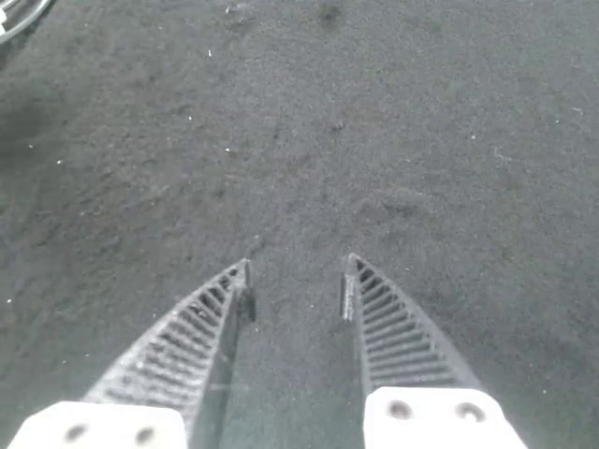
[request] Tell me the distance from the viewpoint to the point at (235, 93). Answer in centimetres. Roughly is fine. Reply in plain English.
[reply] The point at (235, 93) sits 22 cm from the camera.
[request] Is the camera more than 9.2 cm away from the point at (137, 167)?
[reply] Yes.
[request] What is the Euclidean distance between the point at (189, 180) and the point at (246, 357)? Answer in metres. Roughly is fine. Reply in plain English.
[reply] Straight-line distance, the point at (189, 180) to the point at (246, 357): 0.08 m.
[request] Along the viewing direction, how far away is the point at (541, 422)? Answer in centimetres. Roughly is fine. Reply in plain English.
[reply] The point at (541, 422) appears at a camera distance of 16 cm.
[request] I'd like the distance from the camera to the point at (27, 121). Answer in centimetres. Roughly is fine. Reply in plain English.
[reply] The camera is separated from the point at (27, 121) by 21 cm.
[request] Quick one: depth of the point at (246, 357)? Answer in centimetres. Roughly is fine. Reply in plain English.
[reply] The camera is separated from the point at (246, 357) by 17 cm.
